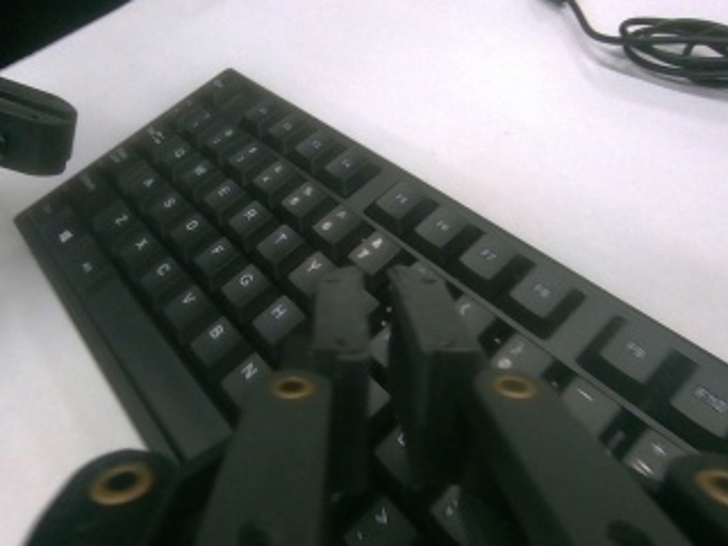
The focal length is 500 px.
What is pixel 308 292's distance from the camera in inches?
6.30

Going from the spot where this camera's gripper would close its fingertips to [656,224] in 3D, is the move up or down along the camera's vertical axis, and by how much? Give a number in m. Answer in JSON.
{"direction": "up", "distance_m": 0.024}

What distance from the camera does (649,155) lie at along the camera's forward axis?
0.661 feet

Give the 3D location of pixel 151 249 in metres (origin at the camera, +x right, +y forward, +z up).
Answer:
(-0.081, 0.183, 0.009)

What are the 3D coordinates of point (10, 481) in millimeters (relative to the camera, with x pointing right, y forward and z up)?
(-120, 158, -71)

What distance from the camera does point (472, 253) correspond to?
0.517 feet

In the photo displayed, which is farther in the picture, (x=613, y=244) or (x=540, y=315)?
(x=613, y=244)

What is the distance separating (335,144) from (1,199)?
0.18 m

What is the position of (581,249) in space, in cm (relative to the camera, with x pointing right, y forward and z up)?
(7.7, 18.1, 0.8)

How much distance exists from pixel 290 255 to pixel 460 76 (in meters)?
0.14

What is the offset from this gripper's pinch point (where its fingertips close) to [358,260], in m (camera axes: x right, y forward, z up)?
(-0.003, 0.051, 0.011)

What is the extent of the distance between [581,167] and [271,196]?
0.12 m

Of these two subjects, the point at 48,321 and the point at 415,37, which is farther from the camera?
the point at 415,37

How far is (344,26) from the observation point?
0.29 metres

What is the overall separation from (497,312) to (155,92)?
240 mm

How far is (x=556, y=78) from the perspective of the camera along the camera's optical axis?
237mm

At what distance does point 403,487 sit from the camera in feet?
0.40

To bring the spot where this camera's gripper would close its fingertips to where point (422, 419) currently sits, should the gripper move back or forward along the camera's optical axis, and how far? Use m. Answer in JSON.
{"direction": "back", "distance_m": 0.039}

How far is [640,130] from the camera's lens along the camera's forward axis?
0.21m

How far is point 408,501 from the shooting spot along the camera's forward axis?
12.3 cm

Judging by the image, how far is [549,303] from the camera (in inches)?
5.69

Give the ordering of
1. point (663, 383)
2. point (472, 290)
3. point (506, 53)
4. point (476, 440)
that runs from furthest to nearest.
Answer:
1. point (506, 53)
2. point (472, 290)
3. point (663, 383)
4. point (476, 440)

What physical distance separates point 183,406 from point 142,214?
0.09 m

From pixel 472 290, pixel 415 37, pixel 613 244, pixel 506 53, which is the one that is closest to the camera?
pixel 472 290

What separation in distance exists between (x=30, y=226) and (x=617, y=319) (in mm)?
229

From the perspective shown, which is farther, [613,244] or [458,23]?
[458,23]

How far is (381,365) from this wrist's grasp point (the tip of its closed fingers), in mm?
27
